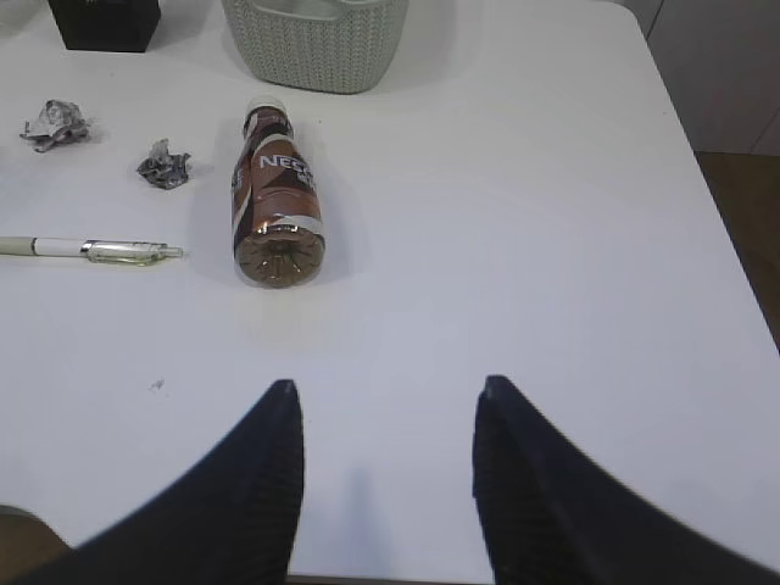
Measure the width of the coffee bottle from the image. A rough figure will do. around 5 centimeters
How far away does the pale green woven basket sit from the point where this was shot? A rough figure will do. around 49 centimeters
